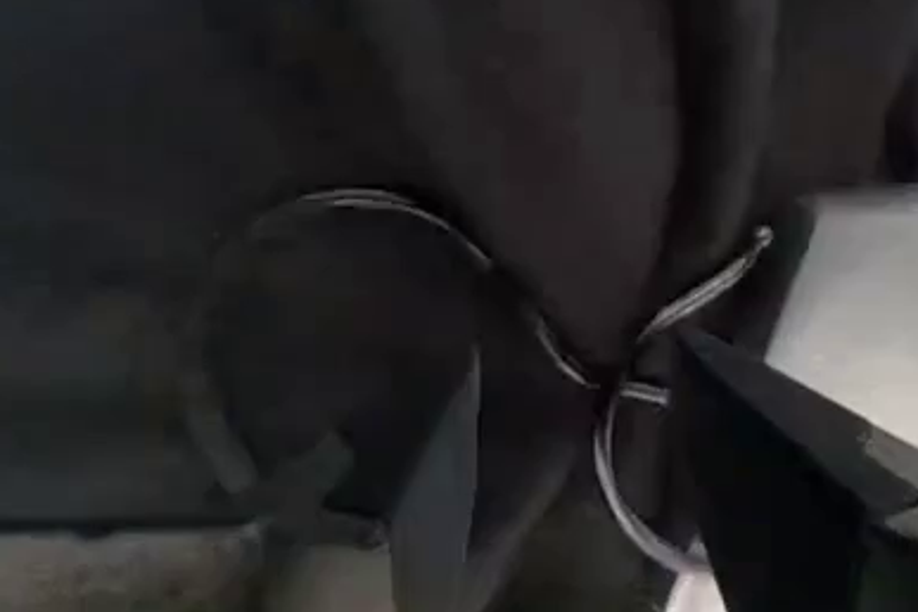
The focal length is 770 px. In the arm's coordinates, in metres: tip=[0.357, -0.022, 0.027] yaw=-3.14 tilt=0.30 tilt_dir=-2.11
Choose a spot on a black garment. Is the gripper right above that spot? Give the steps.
Black garment: pixel (587, 17)
Spot straight below the gripper: (546, 334)
Gap right in the image ≈ 0.006 m
Gap up in the image ≈ 0.054 m
Image right, in the arm's axes = (cos(yaw), sin(yaw)) = (cos(-3.14), sin(-3.14)) = (-1.000, -0.002)
Image up, in the arm's axes = (-sin(yaw), cos(yaw)) = (0.002, -1.000)
Move = gap right * image right + gap up * image up = 0.006 * (-1.000, -0.002) + 0.054 * (0.002, -1.000) = (-0.006, -0.054) m
New position = tip + move = (0.357, -0.022) + (-0.006, -0.054) = (0.351, -0.076) m
Distance to move = sqrt((-0.006)^2 + (-0.054)^2) = 0.054 m
Lined up (within 0.02 m)? 0.054 >= 0.02, so no
